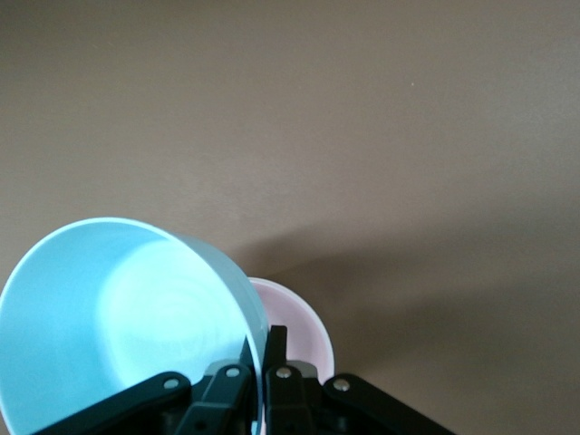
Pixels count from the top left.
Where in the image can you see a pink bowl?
(299, 327)

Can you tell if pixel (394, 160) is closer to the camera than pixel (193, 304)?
no

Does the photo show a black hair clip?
no

